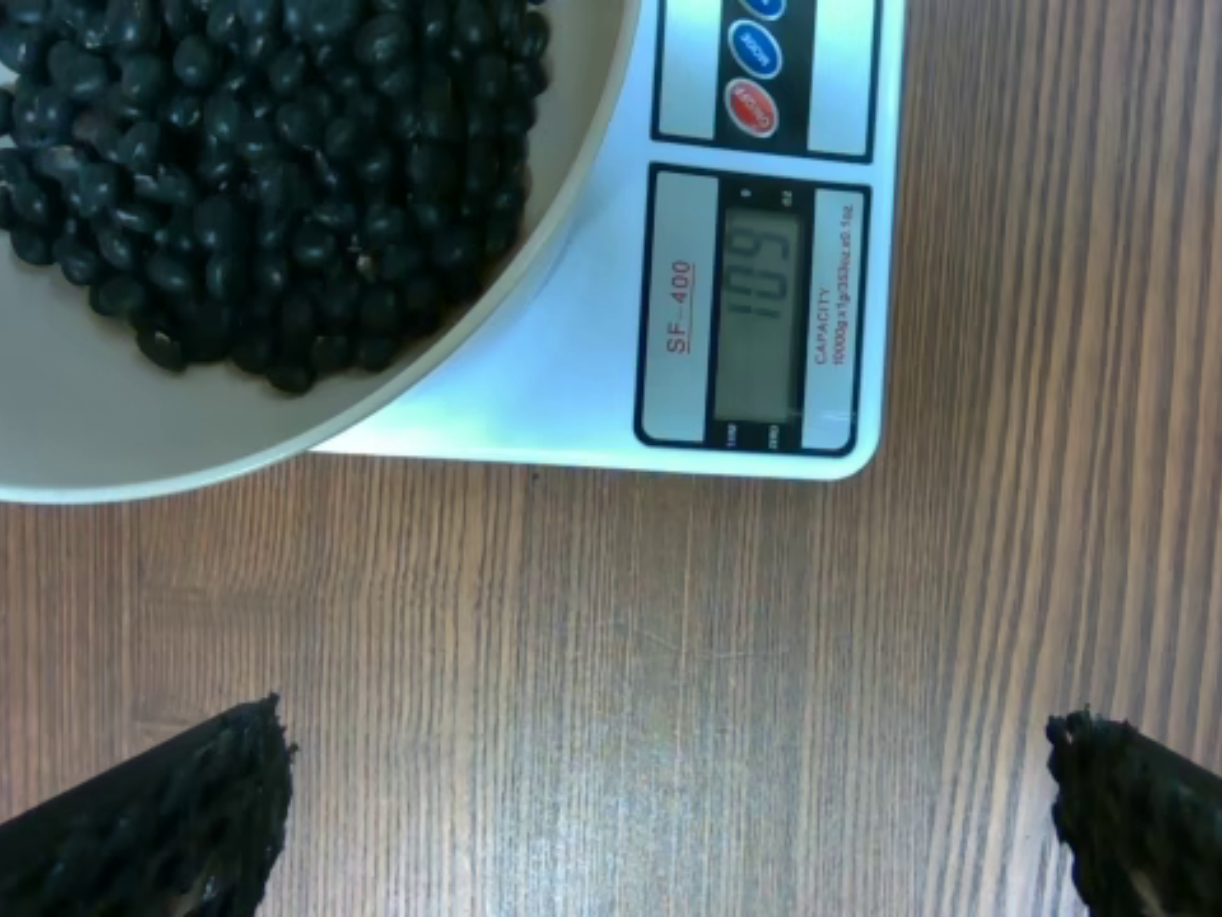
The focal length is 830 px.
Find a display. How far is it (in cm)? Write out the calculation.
Location: (754, 390)
Edge pixels: (754, 422), (761, 213)
Apparent size = √((761 − 754)² + (422 − 213)²) = 209 px
Real size ≈ 5.1 cm
Depth = focal length × real size ÷ apparent size = 830 × 5.1 ÷ 209 = 20.3 cm
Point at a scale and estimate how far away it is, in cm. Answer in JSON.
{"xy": [686, 360], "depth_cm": 20.0}
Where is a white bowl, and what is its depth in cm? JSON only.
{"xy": [31, 416], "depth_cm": 14.4}
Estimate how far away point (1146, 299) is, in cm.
22.3
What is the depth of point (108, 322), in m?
0.173
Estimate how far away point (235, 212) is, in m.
0.162
